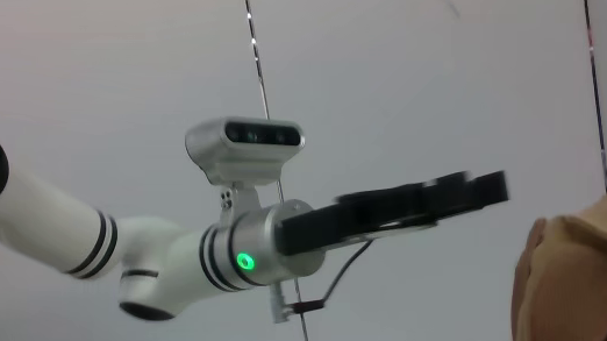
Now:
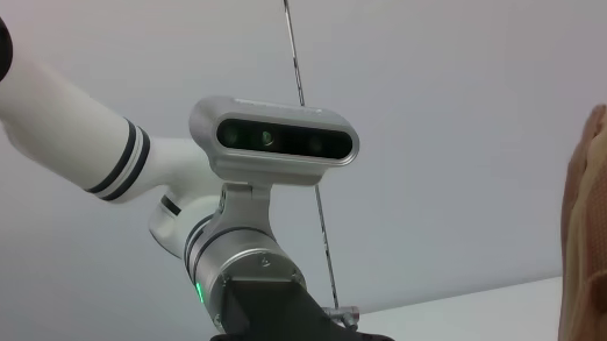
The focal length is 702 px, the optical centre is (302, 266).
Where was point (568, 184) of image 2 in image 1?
[515, 286]
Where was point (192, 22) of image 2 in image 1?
[178, 114]
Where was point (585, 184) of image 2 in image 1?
[529, 289]
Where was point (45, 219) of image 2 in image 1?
[34, 296]
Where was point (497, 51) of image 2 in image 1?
[459, 142]
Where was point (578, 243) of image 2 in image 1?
[524, 340]
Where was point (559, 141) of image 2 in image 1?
[518, 223]
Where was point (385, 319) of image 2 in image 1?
out of view
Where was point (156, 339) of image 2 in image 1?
out of view
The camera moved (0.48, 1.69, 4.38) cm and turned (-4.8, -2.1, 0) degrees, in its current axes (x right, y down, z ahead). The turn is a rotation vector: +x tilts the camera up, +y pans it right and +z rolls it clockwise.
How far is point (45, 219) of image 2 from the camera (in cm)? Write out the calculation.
Match in image 1: (34, 296)
Lens distortion: small
Without the rotation = (34, 296) rotated by (4.8, 2.1, 0) degrees = (63, 237)
Disparity in x = 63 - 45 = 18 px
Pixels from centre = 63 - 302 = -239 px
Depth = (focal length * move right - pixels from centre * move ahead) / disparity = (702 * 0.48 - (-239) * 4.38) / 18 = (336.96 - (-1046.82)) / 18 = 1383.78 / 18 = 76.9 cm
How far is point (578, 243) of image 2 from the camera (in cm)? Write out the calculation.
Match in image 1: (524, 340)
Lens distortion: small
Without the rotation = (524, 340) rotated by (4.8, 2.1, 0) degrees = (551, 281)
Disparity in y = 281 - 243 = 38 px
Pixels from centre = 281 - 266 = 15 px
Depth = (focal length * move down - pixels from centre * move ahead) / disparity = (702 * 1.69 - 15 * 4.38) / 38 = (1186.38 - 65.7) / 38 = 1120.68 / 38 = 29.5 cm
